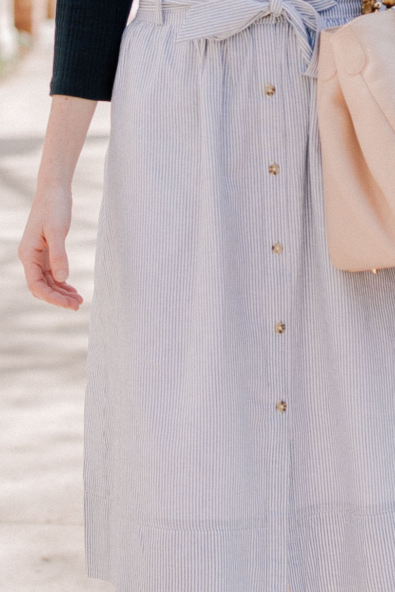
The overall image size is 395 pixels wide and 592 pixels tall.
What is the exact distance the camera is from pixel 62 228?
217 cm

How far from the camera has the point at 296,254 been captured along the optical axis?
2.07 metres

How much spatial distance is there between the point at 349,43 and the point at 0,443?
8.76ft

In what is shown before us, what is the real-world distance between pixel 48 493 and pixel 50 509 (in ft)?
0.38

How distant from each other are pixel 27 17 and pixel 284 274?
12300 mm

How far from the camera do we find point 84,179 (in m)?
8.13

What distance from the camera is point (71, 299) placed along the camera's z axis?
2209 millimetres

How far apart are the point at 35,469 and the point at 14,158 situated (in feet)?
15.6

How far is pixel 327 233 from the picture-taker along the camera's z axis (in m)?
2.03

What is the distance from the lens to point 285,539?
209 centimetres

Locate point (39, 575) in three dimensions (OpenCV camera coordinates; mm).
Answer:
(-376, 664, 3529)

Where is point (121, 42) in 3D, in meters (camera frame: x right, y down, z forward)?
(-0.11, -0.37, 2.20)

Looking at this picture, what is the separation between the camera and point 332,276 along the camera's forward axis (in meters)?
2.06

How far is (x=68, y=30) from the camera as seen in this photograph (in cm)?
219

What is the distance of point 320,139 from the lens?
2.02 m

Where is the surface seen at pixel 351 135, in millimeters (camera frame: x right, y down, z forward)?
(207, -216, 1998)
